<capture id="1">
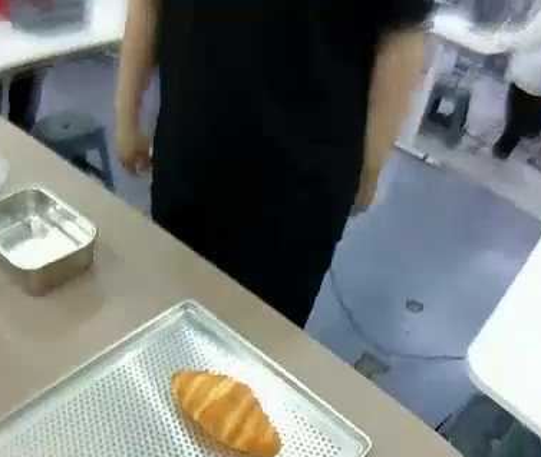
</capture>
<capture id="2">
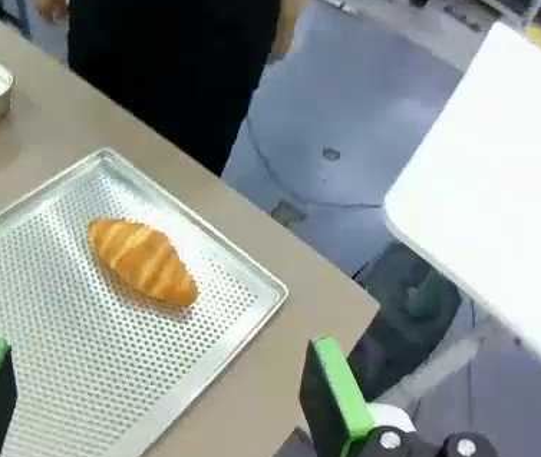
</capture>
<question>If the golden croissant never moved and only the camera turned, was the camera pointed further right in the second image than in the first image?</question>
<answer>yes</answer>
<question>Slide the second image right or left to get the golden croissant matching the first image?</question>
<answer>right</answer>
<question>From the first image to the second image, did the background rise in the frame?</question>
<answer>yes</answer>
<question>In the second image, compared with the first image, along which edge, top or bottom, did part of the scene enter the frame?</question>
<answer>bottom</answer>
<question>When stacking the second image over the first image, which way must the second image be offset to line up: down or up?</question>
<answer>down</answer>
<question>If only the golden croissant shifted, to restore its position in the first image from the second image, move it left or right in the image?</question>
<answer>right</answer>
